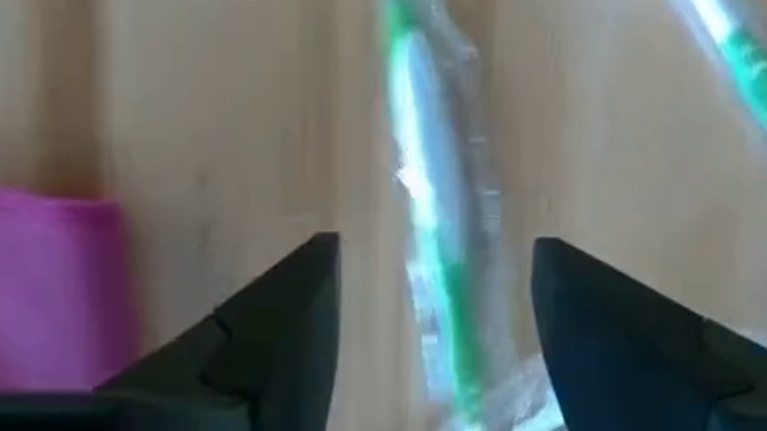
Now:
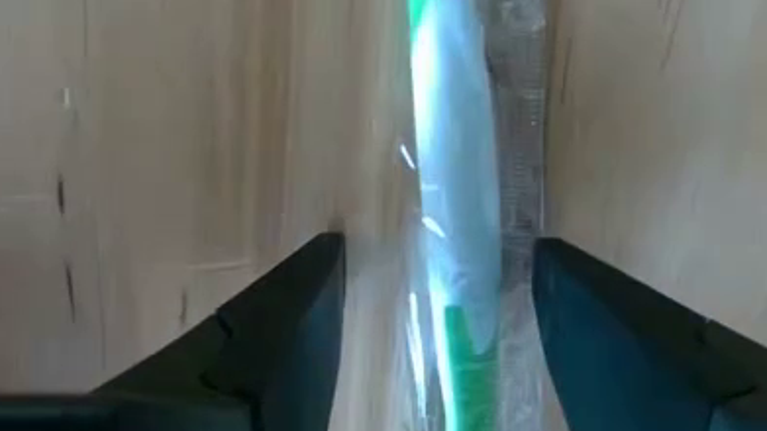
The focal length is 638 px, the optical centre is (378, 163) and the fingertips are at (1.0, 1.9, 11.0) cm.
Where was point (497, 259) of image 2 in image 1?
[465, 212]
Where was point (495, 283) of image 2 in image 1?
[465, 226]
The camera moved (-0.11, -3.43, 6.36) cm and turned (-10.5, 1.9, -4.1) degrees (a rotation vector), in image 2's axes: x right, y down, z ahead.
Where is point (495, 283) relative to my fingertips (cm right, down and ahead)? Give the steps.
Match in image 1: (465, 226)
Lens distortion: small
Corrected for the turn = (465, 226) rotated by (10.5, -1.9, 4.1) degrees = (443, 114)
Parallax in y = 114 - 283 = -169 px
Pixels from centre = 114 - 163 = -49 px
Depth = (focal length · move down - pixels from centre · move ahead) / parallax = (638 · (-3.43) - (-49) · 6.36) / (-169) = (-2188.34 - (-311.64)) / (-169) = -1876.7 / (-169) = 11.1 cm
Right of the camera = (x - centre x) · depth / focal length = (495 - 378) · 11.1 / 638 = 2.0 cm
Down from the camera = (y - centre y) · depth / focal length = (283 - 163) · 11.1 / 638 = 2.1 cm
Offset = (right, down, depth) - fingertips = (2.0, 2.1, 11.1) - (1.0, 1.9, 11.0) = (1.0, 0.2, 0.1) cm
Between the fingers? yes
